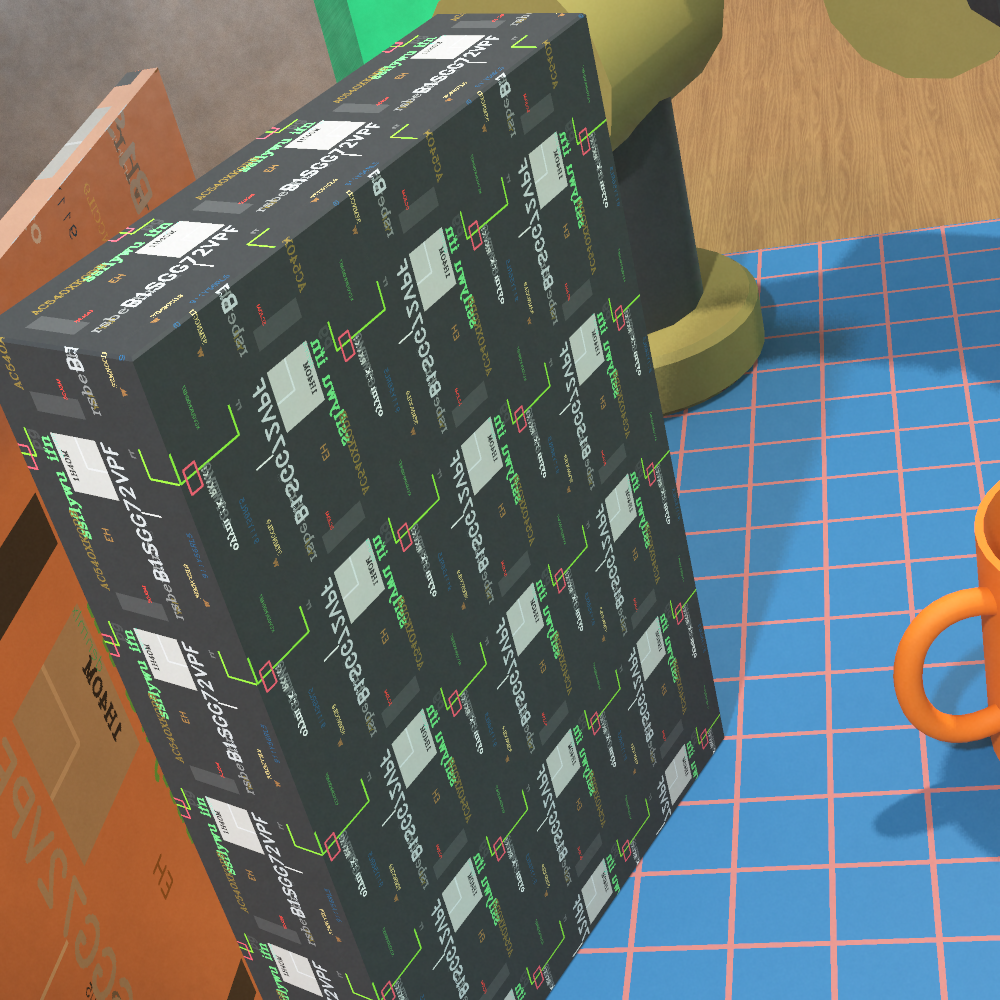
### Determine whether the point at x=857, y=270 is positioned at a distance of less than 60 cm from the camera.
no

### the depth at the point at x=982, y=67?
about 269.9 cm

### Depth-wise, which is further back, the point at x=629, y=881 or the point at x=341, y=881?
the point at x=629, y=881

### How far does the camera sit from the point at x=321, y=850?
about 46.4 cm

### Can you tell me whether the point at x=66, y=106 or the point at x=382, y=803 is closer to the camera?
the point at x=382, y=803

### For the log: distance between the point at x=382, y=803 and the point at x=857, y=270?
about 57.1 cm

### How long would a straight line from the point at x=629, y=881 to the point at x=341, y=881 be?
about 17.3 cm

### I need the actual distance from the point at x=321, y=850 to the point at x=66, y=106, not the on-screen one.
about 162.1 cm

